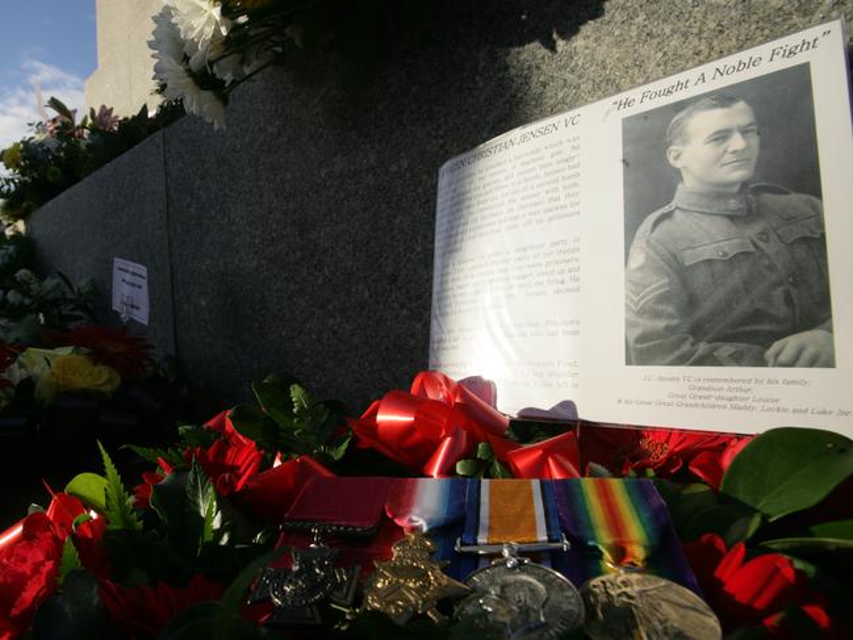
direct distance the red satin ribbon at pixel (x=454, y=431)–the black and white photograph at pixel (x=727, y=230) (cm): 16.2
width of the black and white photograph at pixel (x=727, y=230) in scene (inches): 3.7
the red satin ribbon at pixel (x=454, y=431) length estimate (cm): 11.5
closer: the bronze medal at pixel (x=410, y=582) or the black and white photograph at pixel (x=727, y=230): bronze medal
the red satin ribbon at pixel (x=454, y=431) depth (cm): 42.8
